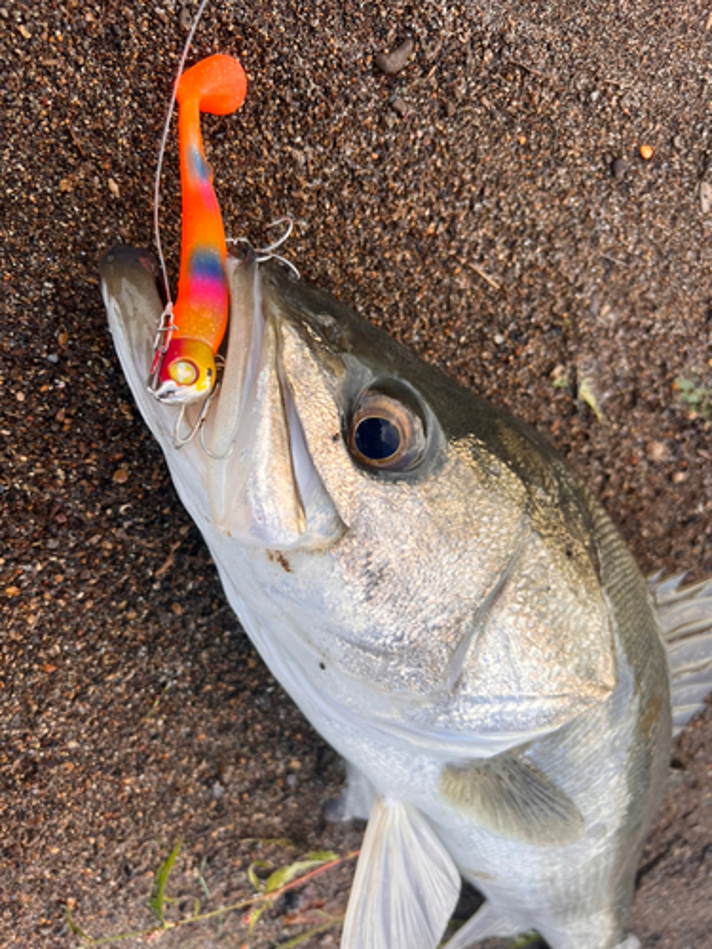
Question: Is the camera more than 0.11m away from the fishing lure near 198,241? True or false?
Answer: True

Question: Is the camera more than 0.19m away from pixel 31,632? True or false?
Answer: True

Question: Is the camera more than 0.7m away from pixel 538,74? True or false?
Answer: False

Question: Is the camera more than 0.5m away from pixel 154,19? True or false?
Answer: False

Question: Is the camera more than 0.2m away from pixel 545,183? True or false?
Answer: True

